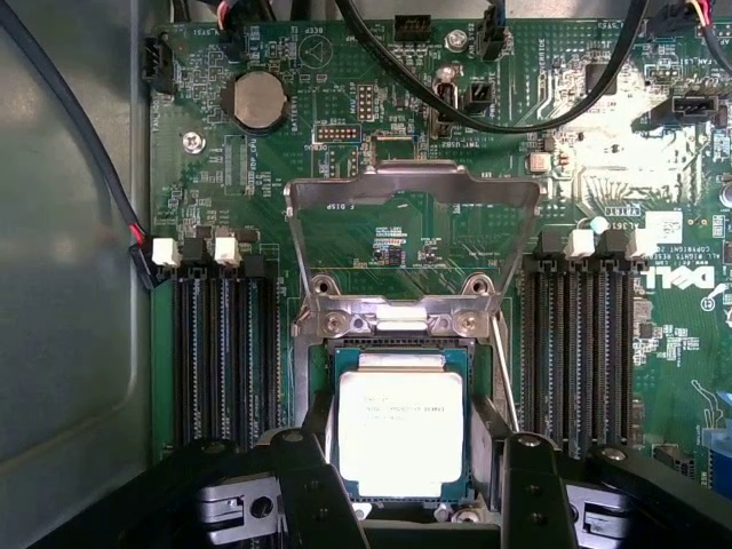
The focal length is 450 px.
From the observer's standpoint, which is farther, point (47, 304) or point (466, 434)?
point (466, 434)

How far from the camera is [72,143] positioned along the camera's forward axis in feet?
0.410

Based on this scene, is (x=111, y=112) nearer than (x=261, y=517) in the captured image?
No

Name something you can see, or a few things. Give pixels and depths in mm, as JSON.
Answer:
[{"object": "socket", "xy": [400, 324], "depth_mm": 155}, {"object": "green board", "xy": [326, 97], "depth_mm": 161}, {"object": "cpu", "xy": [400, 429], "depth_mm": 150}]

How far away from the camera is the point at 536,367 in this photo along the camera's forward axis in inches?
6.20

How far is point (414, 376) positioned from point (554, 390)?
0.166ft

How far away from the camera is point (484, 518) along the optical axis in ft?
0.507

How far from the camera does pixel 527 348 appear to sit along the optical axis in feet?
0.519

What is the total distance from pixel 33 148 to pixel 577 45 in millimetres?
174

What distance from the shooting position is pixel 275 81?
0.157 metres

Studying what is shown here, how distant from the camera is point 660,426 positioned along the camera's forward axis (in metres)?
0.160

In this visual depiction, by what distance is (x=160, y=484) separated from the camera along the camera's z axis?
0.085 m

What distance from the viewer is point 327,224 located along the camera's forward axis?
6.37 inches

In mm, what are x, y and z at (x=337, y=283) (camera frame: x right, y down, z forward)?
(-10, 1, 162)

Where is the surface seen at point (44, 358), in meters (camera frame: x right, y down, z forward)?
(-0.083, 0.020, 0.115)

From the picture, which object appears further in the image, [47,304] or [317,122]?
[317,122]

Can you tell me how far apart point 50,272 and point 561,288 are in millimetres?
156

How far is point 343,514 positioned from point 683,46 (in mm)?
189
